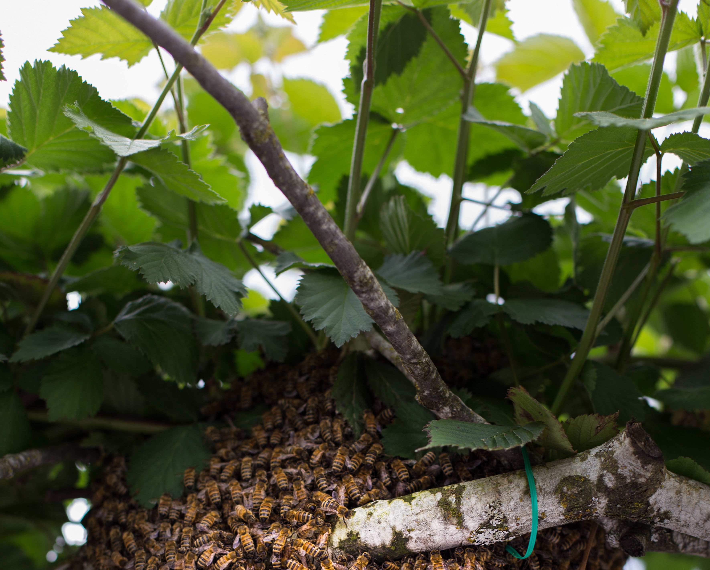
Input: Which object, the plant stem at (275, 291) or the green twist tie at (534, 508), has more distance to the camera?
Output: The plant stem
Input: Which one is closer to the lens, the surface at (109, 118) or the green leaf at (479, 435), in this image?
Output: The green leaf at (479, 435)
Input: Along the viewing direction, how far away is the surface at (613, 465)?
Output: Approx. 308 millimeters
Input: Does the camera see the surface at (122, 38) at a greater distance than the surface at (528, 75)?
Output: No
